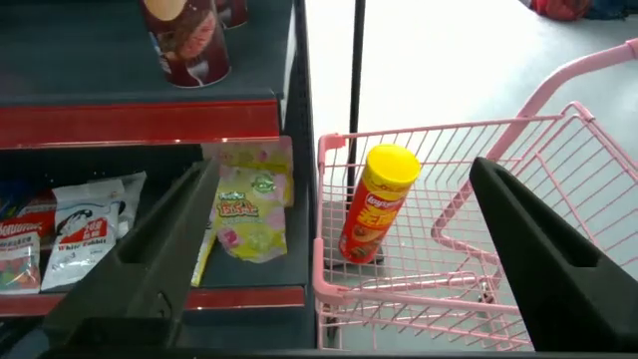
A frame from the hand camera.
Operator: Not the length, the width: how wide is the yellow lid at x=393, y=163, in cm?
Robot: 6.6 centimeters.
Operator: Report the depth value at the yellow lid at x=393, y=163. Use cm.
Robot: 40.9 centimeters.
